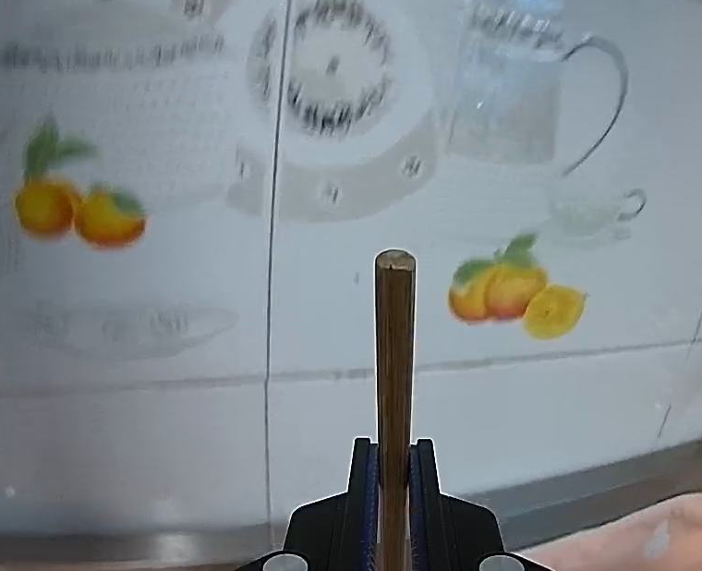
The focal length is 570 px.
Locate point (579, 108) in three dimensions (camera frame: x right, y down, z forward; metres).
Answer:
(0.126, -0.100, 0.289)

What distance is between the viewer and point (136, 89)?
0.23 meters

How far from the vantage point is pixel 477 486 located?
38.2 cm

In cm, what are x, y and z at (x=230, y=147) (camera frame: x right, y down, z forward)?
(-5.5, -6.3, 25.0)

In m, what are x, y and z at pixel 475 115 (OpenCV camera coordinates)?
(0.062, -0.087, 0.276)

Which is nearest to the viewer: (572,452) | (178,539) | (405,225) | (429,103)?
(429,103)

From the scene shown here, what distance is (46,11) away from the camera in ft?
0.66

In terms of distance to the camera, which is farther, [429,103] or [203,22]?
[429,103]

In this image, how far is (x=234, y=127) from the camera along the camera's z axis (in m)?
0.25

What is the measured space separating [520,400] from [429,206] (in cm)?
15.5

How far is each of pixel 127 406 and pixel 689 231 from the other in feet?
1.23

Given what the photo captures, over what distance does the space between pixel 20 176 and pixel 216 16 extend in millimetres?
114

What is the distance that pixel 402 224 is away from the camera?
0.29 meters

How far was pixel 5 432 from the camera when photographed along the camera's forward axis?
0.885ft

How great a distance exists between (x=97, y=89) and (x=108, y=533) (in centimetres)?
26.0

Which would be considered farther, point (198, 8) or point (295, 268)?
point (295, 268)

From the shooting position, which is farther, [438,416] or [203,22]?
[438,416]

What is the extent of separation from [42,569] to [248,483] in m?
0.15

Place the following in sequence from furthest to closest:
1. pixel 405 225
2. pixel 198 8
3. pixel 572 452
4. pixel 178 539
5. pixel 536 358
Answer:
pixel 572 452 > pixel 536 358 > pixel 178 539 > pixel 405 225 > pixel 198 8

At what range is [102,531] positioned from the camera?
0.31 meters

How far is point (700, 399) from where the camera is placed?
42.8 cm

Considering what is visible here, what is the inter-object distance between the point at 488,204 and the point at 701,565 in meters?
0.42

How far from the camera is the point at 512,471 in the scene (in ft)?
1.27
